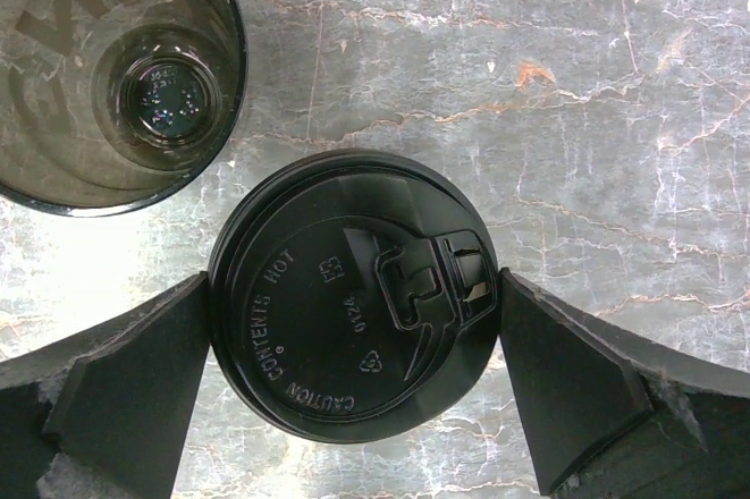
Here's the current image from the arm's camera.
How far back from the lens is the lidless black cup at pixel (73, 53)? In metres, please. 0.188 m
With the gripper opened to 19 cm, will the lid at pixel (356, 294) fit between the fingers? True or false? true
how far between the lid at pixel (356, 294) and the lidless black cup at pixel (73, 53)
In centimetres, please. 14.9 cm
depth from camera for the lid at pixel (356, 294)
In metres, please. 0.137 m
